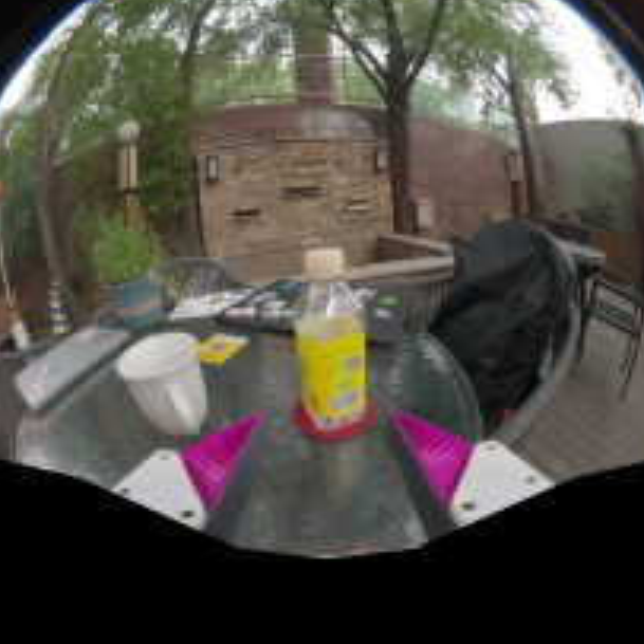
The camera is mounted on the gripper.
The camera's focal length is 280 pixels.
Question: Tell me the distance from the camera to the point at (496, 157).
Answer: Approx. 360 cm.

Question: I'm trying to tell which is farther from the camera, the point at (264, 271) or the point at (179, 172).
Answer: The point at (264, 271).

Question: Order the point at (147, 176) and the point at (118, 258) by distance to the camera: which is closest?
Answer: The point at (118, 258).

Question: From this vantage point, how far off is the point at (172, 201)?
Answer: Approx. 242 cm.

